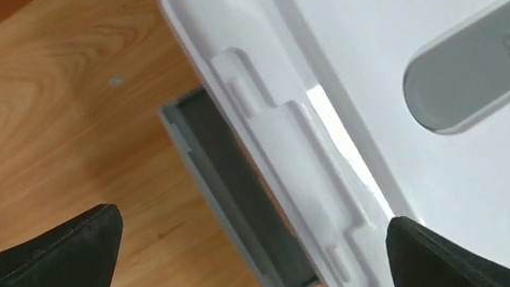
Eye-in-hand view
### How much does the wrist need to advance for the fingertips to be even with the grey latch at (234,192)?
Something like 3.2 cm.

